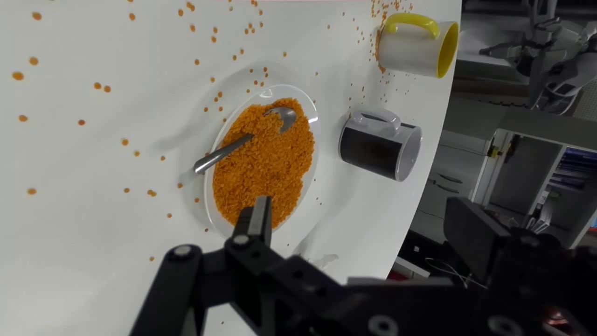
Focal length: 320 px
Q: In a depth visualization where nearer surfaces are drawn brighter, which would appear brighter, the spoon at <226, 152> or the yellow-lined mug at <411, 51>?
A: The spoon
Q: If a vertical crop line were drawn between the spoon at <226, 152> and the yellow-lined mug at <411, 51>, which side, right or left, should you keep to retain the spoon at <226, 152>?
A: Left
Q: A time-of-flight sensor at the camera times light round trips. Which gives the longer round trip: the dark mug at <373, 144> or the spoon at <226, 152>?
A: The dark mug
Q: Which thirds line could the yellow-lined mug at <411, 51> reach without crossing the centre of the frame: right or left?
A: Right
